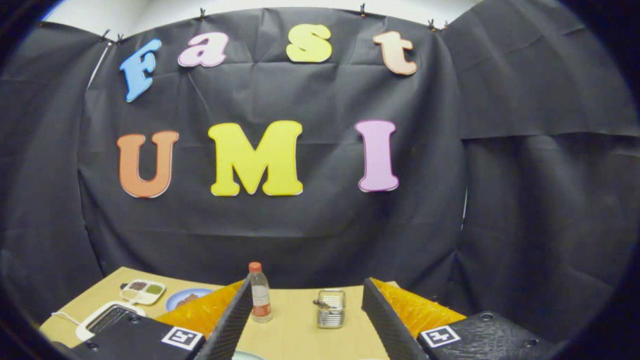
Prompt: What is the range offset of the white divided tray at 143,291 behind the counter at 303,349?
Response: 103 mm more distance.

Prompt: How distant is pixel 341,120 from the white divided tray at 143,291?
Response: The distance is about 1061 mm.

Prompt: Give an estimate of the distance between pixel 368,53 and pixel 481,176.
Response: Somewhere around 781 mm.

